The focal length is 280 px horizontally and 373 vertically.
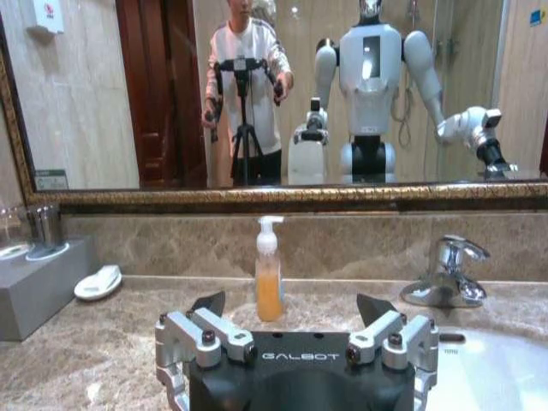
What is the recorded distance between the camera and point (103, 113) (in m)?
1.084

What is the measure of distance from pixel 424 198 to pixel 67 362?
72.7cm

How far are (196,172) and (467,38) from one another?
2.403 m

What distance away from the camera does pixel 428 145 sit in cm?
260.4

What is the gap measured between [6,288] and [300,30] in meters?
2.759

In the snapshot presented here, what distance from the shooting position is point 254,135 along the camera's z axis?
164.8cm

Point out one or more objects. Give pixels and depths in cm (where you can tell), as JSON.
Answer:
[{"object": "soap bottle", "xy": [269, 274], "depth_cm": 54.1}, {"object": "wide mirror", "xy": [128, 86]}, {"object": "chrome tap", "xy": [445, 274], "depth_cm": 52.6}]

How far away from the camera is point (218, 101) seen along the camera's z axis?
1.661 metres

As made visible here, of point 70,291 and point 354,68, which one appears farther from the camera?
point 354,68

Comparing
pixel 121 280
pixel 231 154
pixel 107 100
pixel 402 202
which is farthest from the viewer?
pixel 231 154

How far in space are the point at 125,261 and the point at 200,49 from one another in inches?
62.27

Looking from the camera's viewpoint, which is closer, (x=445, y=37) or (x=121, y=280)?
(x=121, y=280)

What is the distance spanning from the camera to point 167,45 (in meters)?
1.874

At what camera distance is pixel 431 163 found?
8.685ft

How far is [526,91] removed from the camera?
5.763 feet

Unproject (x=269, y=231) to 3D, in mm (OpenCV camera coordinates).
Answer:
(-20, 34, 547)

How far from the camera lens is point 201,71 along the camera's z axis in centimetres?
195.2

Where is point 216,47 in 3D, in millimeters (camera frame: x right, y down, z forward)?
(-367, -702, 1605)
